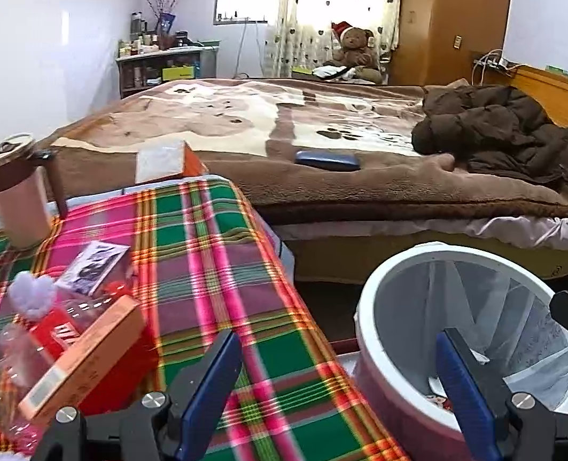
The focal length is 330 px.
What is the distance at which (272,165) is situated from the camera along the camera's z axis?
65.5 cm

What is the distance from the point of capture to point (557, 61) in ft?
3.453

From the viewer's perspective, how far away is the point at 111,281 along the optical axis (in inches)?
9.50

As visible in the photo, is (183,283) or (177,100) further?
(177,100)

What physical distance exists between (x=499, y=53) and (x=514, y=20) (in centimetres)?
26.6

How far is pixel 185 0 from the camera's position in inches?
83.57

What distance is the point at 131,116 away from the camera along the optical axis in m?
1.011

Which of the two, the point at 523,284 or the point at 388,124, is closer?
the point at 523,284

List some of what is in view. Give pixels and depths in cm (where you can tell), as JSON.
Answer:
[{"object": "orange-white box", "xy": [168, 161], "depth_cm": 48.9}, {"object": "plaid tablecloth", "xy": [214, 265], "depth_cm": 31.5}, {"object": "bed", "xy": [342, 132], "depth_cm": 96.3}, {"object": "red pack", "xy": [59, 334], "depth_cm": 17.2}, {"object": "clear plastic bottle", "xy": [5, 361]}, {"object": "orange box", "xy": [85, 366], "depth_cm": 15.7}]

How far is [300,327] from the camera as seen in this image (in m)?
0.253

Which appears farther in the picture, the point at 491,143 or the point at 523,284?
the point at 491,143

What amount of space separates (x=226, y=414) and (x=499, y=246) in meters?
0.682

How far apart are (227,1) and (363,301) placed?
2.748 meters

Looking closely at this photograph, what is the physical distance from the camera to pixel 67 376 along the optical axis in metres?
0.144

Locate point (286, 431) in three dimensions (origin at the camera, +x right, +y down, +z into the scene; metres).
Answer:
(-0.003, 0.126, 0.180)

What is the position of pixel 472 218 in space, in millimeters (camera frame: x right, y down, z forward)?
(388, -29, 606)

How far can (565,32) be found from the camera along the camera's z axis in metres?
0.947

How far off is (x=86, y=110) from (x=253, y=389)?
7.270 feet
